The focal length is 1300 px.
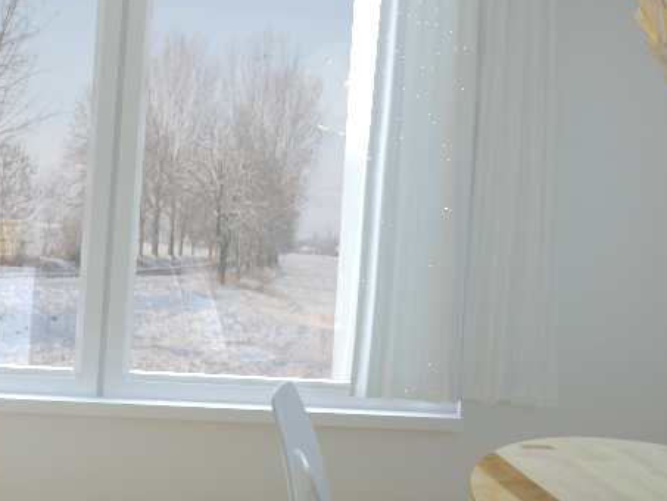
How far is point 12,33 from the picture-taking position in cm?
476

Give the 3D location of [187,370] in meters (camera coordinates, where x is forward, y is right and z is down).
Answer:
(4.96, -0.55, 0.45)

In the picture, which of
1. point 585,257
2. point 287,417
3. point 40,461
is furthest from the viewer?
point 585,257

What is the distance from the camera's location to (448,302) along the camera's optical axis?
489 cm

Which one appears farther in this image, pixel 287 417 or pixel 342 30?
pixel 342 30

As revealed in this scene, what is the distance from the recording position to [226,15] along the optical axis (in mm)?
4894

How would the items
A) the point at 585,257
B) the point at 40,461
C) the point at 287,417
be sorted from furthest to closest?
the point at 585,257 → the point at 40,461 → the point at 287,417

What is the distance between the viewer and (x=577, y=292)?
5.12 m

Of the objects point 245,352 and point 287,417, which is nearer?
point 287,417

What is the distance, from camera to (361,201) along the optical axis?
5.04 meters

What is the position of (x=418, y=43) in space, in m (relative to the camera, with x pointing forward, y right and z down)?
(4.85, 0.32, -0.77)

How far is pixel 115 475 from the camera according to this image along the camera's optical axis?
191 inches

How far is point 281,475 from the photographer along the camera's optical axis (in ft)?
16.3

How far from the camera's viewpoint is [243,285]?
4978 millimetres

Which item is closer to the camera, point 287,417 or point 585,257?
point 287,417

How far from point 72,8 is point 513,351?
2096 mm

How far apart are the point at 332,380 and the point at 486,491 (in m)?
1.99

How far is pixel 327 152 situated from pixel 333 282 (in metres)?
0.50

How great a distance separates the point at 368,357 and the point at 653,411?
1166 mm

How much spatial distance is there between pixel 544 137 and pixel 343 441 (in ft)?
4.50

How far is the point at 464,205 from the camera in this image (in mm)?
4899

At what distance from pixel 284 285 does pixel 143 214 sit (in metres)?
0.60

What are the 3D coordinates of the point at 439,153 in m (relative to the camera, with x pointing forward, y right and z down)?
(4.89, 0.39, -0.36)
